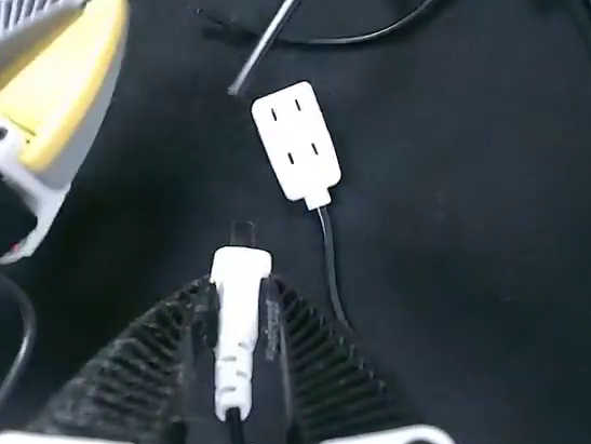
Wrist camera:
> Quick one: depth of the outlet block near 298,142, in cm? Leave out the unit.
22.4
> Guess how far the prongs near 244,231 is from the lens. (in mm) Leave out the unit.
149
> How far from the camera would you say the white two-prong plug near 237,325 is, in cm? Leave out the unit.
12.7
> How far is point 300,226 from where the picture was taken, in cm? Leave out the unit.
25.0
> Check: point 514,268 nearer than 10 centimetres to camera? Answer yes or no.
No.
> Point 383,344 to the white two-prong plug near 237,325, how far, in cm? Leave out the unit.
14.9
